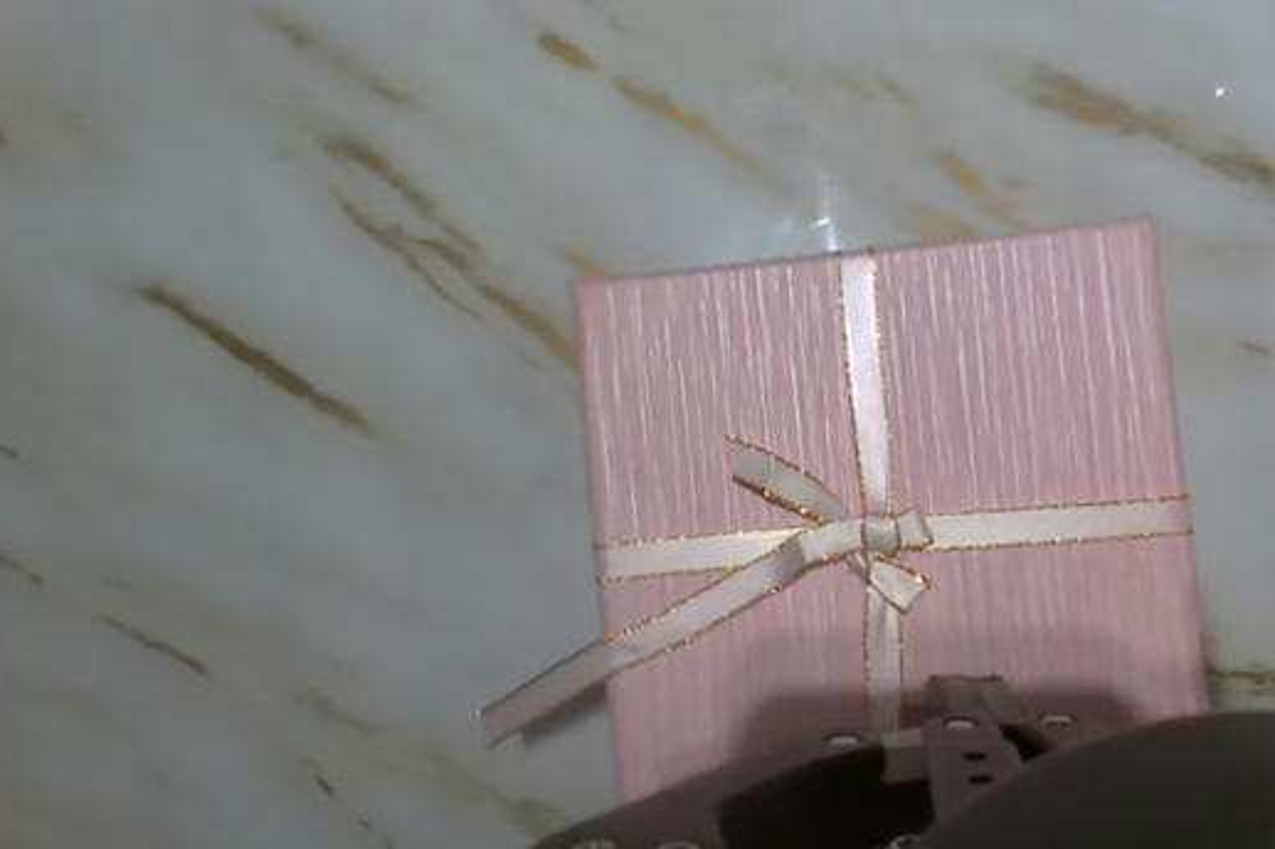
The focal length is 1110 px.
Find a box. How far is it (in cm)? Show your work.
Pixel: (940, 378)
Edge pixels: (598, 541), (1181, 476)
Size in the image = √((1181 - 598)² + (541 - 476)²) = 587 px
Real size ≈ 14.7 cm
Depth = focal length · real size / size in the image = 1110 · 14.7 / 587 = 27.8 cm
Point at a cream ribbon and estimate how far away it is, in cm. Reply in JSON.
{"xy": [765, 559], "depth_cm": 27.9}
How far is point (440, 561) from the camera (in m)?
0.357
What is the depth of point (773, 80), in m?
0.362
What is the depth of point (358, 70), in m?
0.364
